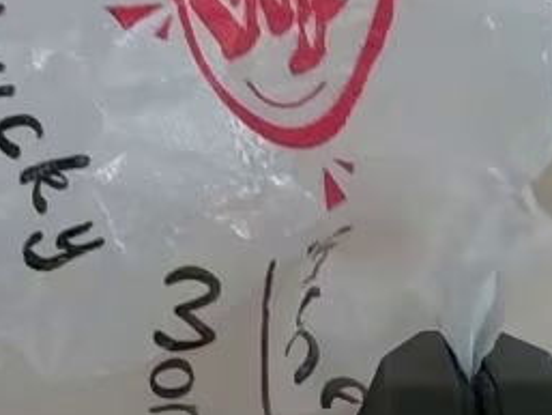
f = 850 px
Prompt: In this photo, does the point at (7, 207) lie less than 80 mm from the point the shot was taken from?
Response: no

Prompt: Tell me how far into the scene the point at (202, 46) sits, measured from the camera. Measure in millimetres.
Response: 132

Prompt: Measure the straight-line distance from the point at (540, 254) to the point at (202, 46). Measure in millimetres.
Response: 59

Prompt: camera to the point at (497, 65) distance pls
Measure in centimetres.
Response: 13

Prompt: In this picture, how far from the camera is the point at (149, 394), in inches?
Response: 5

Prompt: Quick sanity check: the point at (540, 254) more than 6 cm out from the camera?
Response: yes

